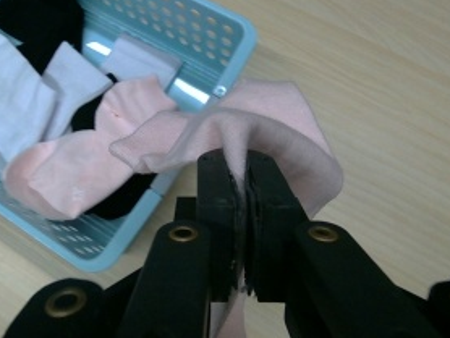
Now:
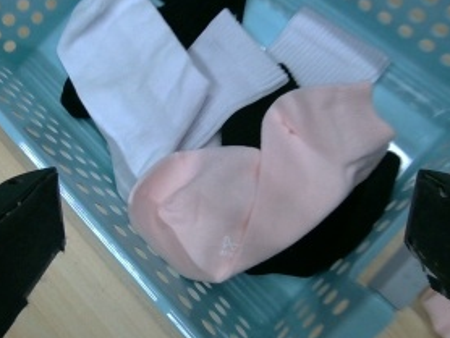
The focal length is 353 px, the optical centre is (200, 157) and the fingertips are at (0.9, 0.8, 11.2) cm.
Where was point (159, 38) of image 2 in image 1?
[19, 67]
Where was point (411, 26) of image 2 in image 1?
[184, 37]
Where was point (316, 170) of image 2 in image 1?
[131, 136]
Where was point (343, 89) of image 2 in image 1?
[139, 81]
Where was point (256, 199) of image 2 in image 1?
[93, 160]
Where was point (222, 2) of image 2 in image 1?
[62, 36]
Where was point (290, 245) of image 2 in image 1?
[121, 185]
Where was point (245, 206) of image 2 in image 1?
[86, 166]
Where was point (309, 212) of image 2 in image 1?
[129, 161]
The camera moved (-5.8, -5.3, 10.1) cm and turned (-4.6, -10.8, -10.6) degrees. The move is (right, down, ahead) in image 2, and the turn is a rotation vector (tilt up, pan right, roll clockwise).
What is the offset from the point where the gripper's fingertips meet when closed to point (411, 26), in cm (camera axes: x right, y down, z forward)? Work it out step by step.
Same point in image 1: (184, 37)
Lens distortion: small
Without the rotation = (184, 37) rotated by (4.6, 10.8, 10.6) degrees = (277, 8)
Disparity in x = 277 - 411 = -134 px
Pixels from centre = 277 - 200 = 77 px
Depth = (focal length * move right - pixels from centre * move ahead) / disparity = (353 * (-5.8) - 77 * 10.1) / (-134) = (-2047.4 - 777.7) / (-134) = -2825.1 / (-134) = 21.1 cm
Right of the camera ~ 12.8 cm
Down from the camera ~ -8.0 cm
Offset = (right, down, depth) - fingertips = (12.8, -8.0, 21.1) - (0.9, 0.8, 11.2) = (11.9, -8.8, 9.9) cm
Would the fingertips close on that exact spot? no
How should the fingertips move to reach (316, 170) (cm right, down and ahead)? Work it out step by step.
Same point in image 1: (131, 136)
Lens distortion: small
Without the rotation = (131, 136) rotated by (4.6, 10.8, 10.6) degrees = (205, 102)
Disparity in x = 205 - 316 = -111 px
Pixels from centre = 205 - 200 = 5 px
Depth = (focal length * move right - pixels from centre * move ahead) / disparity = (353 * (-5.8) - 5 * 10.1) / (-111) = (-2047.4 - 50.5) / (-111) = -2097.9 / (-111) = 18.9 cm
Right of the camera = (x - centre x) * depth / focal length = (316 - 200) * 18.9 / 353 = 6.2 cm
Down from the camera = (y - centre y) * depth / focal length = (170 - 157) * 18.9 / 353 = 0.7 cm
Offset = (right, down, depth) - fingertips = (6.2, 0.7, 18.9) - (0.9, 0.8, 11.2) = (5.3, -0.1, 7.7) cm
Would the fingertips close on that exact spot? no
